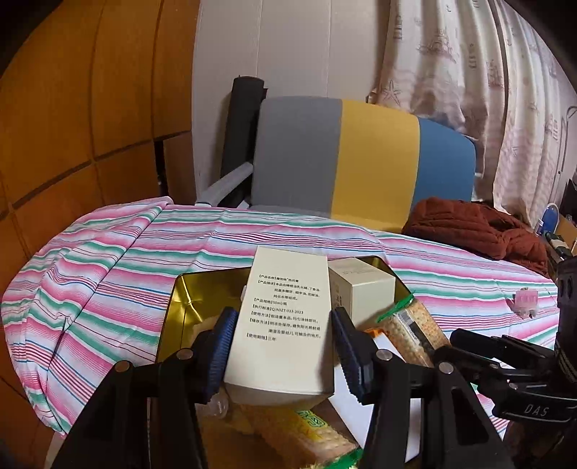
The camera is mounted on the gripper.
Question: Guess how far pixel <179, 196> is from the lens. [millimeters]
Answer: 1178 millimeters

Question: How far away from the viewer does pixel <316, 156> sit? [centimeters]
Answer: 88.8 centimeters

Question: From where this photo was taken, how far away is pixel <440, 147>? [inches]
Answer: 30.0 inches

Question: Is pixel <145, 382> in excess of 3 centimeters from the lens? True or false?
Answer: true

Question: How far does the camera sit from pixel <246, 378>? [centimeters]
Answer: 8.4 centimeters

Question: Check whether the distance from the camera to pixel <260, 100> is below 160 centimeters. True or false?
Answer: true

